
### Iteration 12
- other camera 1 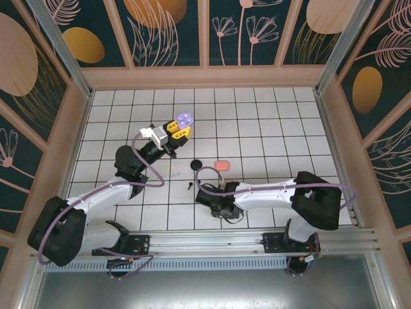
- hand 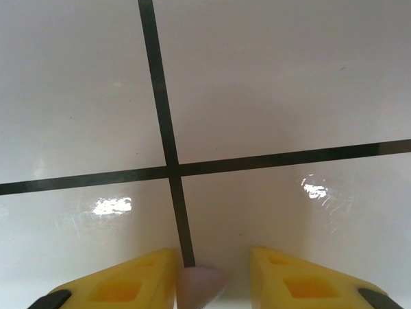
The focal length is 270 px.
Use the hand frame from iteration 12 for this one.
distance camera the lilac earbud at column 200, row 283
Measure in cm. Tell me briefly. About 9.0 cm.
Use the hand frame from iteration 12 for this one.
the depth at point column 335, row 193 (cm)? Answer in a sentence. The depth is 8.4 cm.

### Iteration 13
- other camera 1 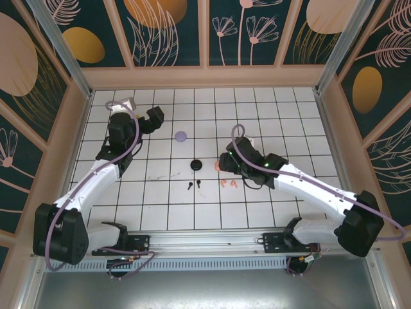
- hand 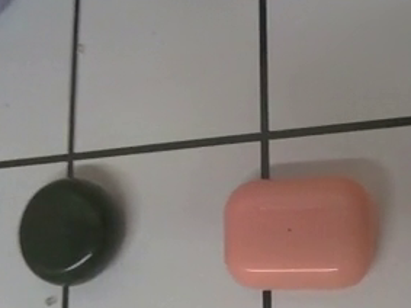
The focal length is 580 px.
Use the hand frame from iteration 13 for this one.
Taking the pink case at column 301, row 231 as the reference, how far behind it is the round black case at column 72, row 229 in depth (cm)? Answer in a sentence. The gap is 4.4 cm.
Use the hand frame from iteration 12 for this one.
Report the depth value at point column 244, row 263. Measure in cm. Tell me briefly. Approximately 9.2 cm.
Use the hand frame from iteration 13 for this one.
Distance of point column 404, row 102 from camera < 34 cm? Yes.
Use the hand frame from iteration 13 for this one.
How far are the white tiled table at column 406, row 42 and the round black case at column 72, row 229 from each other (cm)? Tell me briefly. Looks like 16.5 cm.
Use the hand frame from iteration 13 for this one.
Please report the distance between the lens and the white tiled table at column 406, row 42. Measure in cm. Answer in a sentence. Its depth is about 23.9 cm.
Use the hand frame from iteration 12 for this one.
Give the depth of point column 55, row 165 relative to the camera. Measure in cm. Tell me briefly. Estimated at 8.7 cm.
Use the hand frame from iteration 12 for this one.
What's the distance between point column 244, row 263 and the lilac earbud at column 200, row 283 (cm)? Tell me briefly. Somewhere around 1.6 cm.
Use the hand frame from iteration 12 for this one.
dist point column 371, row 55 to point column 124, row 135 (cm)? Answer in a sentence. It's about 7.4 cm.
